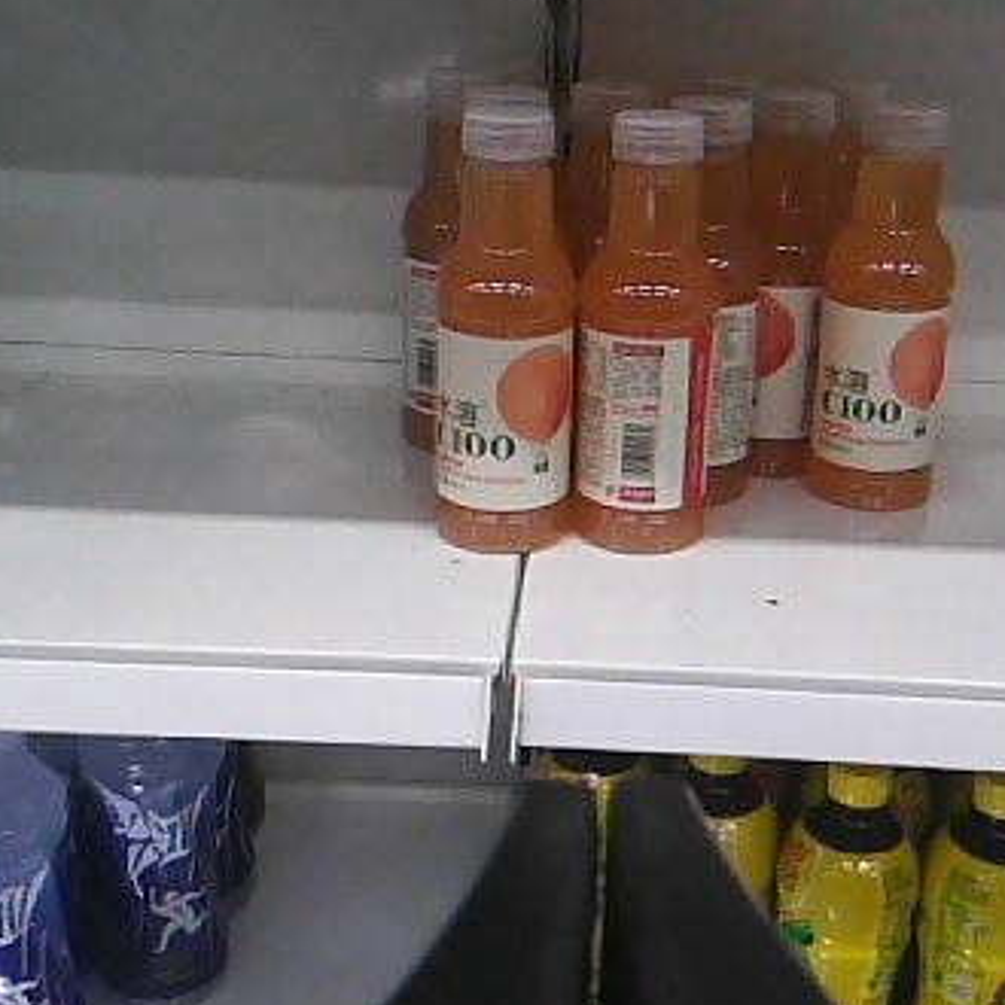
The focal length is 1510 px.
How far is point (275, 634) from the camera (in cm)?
61.9
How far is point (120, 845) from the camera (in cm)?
79.7
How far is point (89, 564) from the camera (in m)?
0.672
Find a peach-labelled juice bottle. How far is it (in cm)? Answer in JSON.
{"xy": [650, 293], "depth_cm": 66.1}
